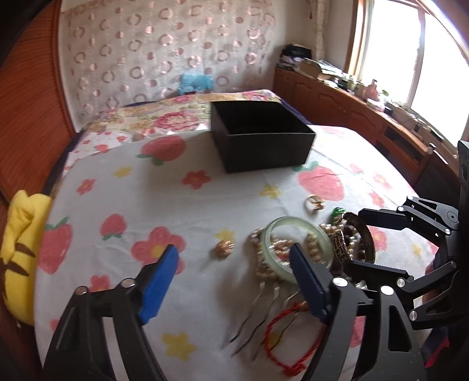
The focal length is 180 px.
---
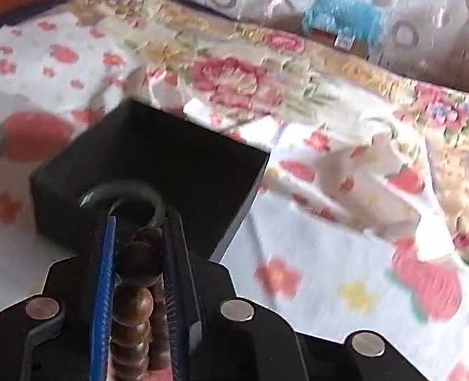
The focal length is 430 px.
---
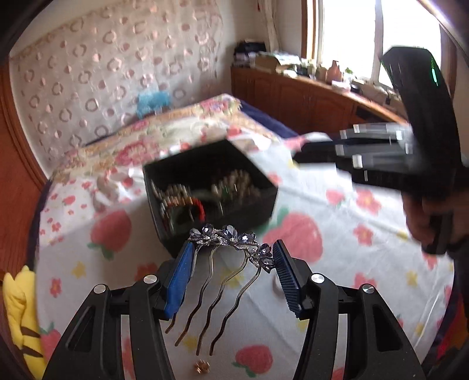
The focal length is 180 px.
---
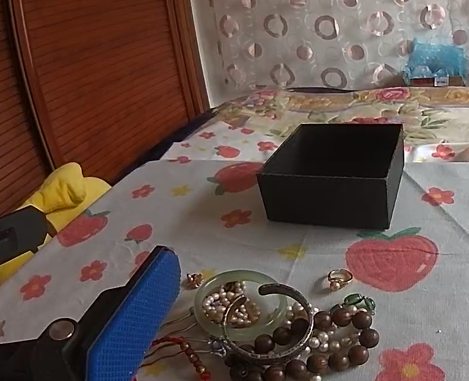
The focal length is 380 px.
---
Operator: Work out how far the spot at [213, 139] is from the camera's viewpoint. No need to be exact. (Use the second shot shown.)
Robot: About 331 millimetres.
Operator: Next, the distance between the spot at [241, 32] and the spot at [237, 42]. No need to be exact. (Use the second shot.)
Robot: Close to 75 millimetres.
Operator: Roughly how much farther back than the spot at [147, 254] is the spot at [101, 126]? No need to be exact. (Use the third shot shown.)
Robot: Estimated 1196 millimetres.
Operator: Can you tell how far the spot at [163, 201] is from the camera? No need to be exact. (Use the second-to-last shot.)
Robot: That's 220 millimetres.
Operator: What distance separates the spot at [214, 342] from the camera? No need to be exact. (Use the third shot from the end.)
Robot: I'd say 82 millimetres.
